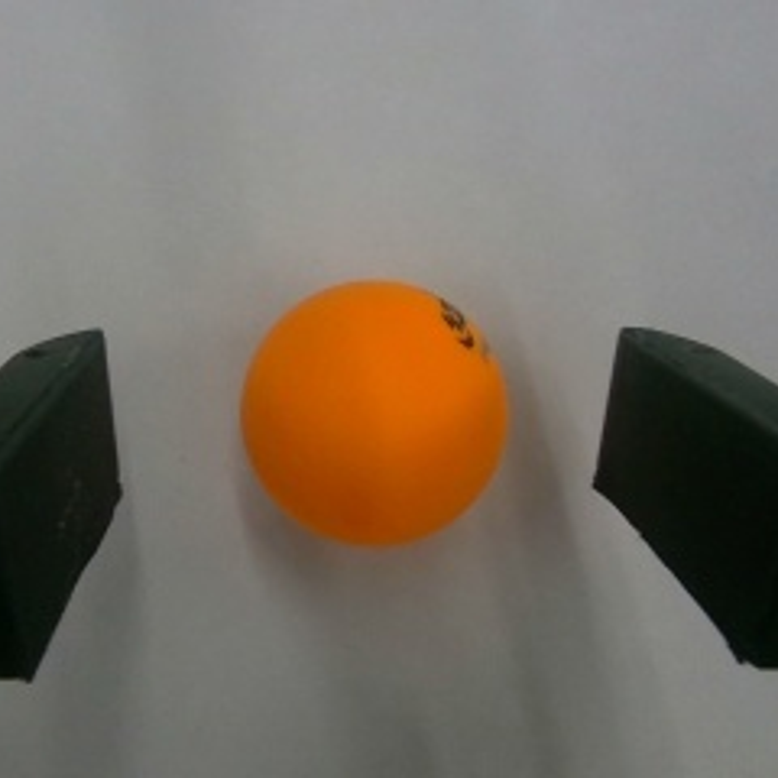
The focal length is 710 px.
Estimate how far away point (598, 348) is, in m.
0.128
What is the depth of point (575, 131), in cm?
13.5
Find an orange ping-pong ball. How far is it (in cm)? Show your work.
Location: (374, 410)
Edges: (241, 413), (507, 413)
Apparent size = 507 - 241 = 266 px
Real size: about 3.8 cm
Distance = focal length * real size / apparent size = 710 * 3.8 / 266 = 10.1 cm
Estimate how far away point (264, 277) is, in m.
0.134
